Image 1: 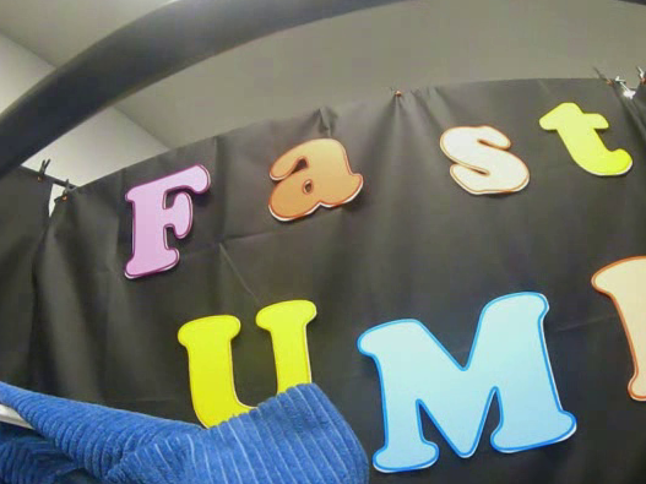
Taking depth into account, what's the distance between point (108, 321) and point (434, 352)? 34.8 inches.
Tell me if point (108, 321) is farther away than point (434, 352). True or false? True.
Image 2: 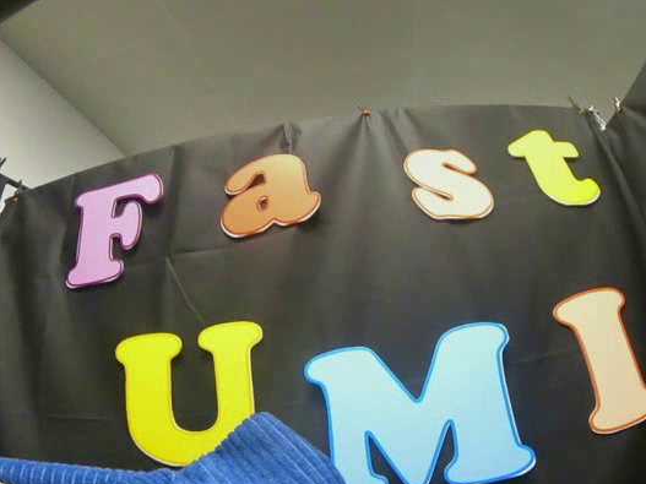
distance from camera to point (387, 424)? 23.2 inches.
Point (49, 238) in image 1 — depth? 47.1 inches.
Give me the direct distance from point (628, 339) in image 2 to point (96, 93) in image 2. 134.8 inches.
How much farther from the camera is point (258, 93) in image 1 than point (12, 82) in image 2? 46.8 inches.
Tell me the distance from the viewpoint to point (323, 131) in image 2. 40.5 inches.
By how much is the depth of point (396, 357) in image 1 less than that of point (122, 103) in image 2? 79.2 inches.
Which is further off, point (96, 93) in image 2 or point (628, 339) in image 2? Point (96, 93) in image 2.
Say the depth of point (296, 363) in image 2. 27.3 inches.
